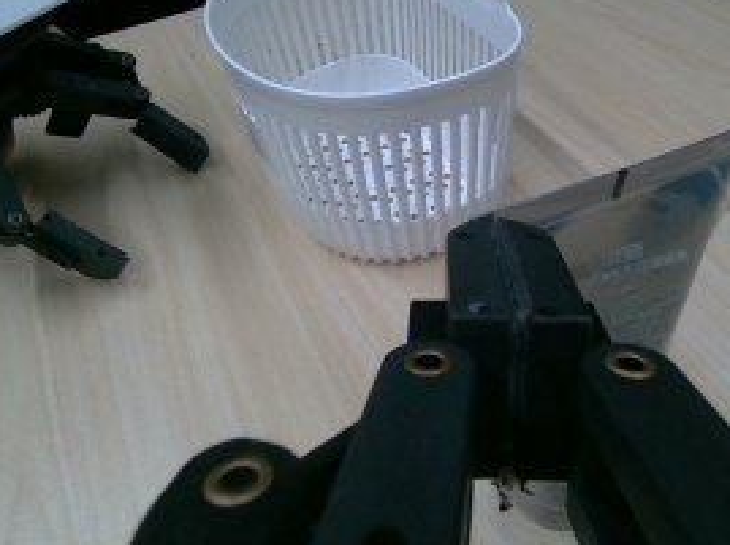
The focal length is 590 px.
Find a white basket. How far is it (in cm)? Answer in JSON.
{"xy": [367, 44], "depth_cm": 35.8}
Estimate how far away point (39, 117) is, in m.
0.390
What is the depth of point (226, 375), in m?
0.249
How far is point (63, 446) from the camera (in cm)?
23.1
